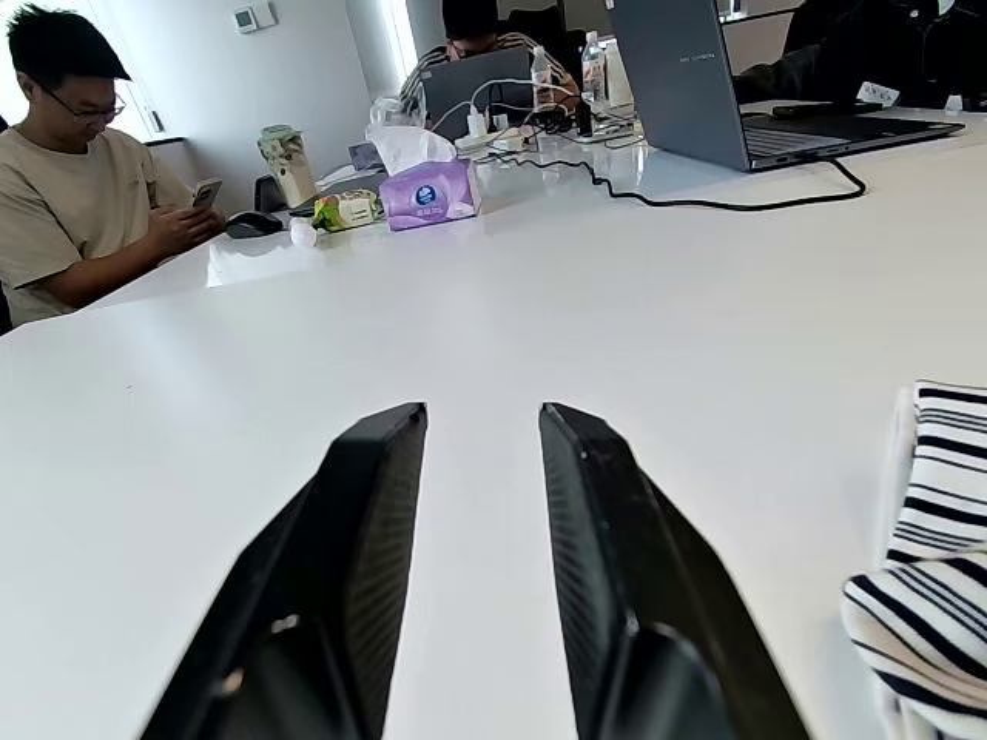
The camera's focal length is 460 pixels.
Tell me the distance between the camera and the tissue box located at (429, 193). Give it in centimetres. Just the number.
63.9
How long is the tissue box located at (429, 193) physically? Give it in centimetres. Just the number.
13.2
